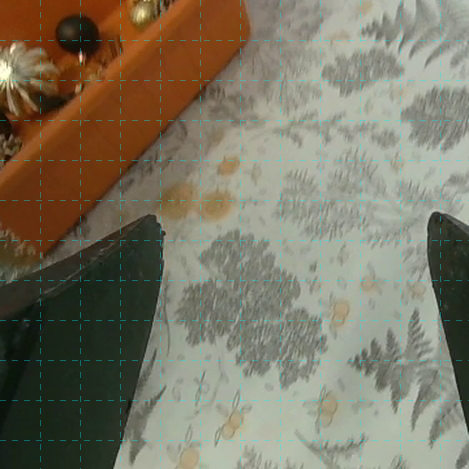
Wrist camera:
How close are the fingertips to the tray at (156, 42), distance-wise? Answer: 29.6 centimetres.
